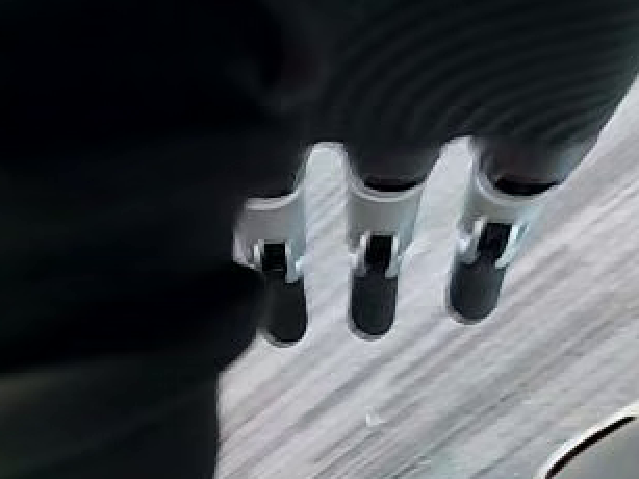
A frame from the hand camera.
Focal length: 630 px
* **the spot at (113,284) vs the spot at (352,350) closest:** the spot at (113,284)
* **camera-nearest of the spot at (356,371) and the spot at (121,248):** the spot at (121,248)
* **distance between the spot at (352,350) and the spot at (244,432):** 16 centimeters
